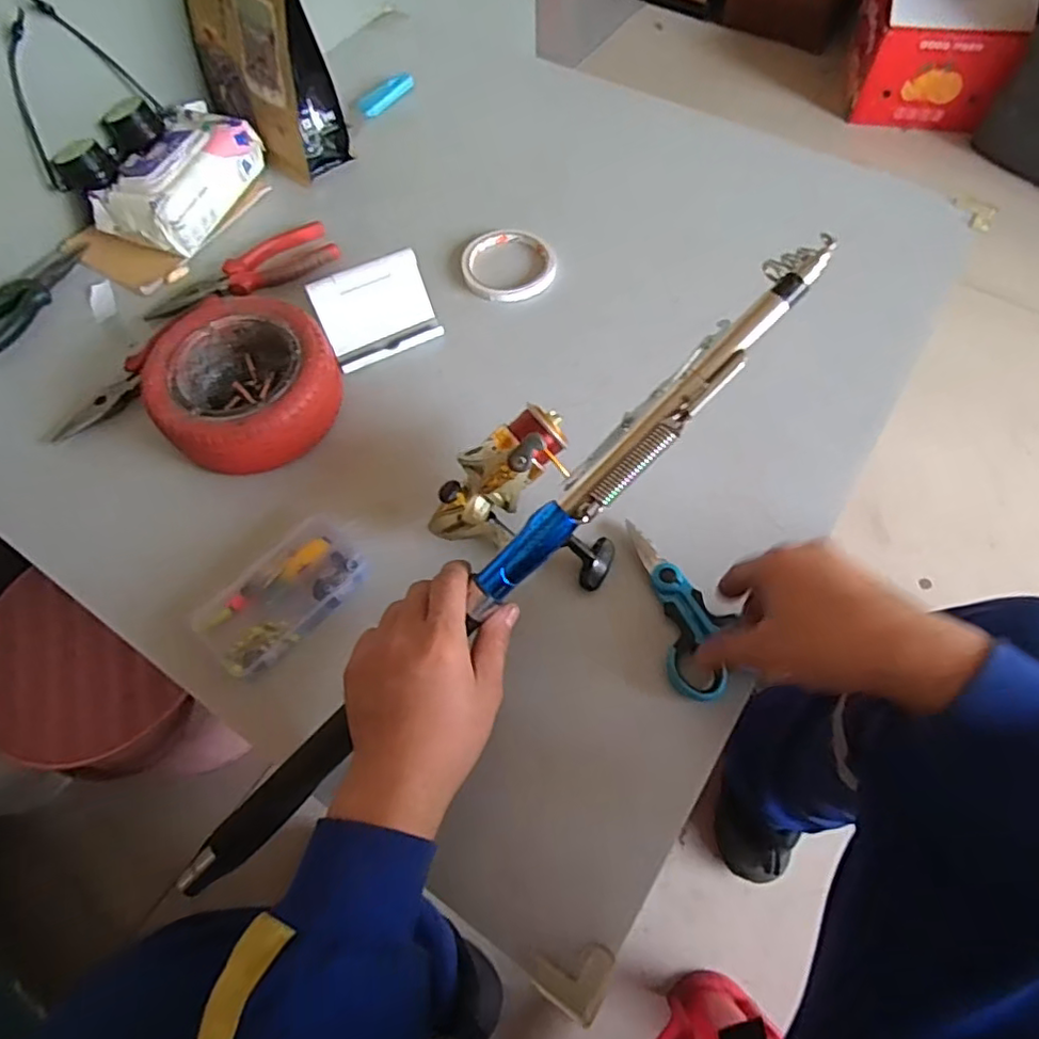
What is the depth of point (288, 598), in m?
0.470
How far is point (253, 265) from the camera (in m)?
0.618
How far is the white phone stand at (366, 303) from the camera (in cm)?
57.3
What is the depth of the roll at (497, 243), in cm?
63.8
